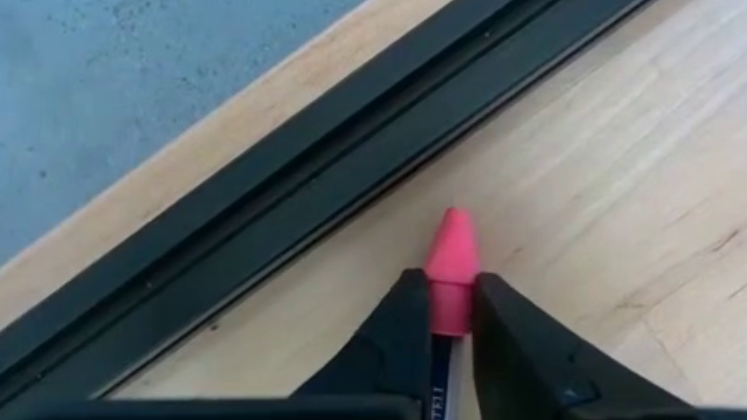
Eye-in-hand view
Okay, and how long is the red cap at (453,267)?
2.5 centimeters
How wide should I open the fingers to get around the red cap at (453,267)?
1.0 centimeters
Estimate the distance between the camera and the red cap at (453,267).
10.4 centimeters
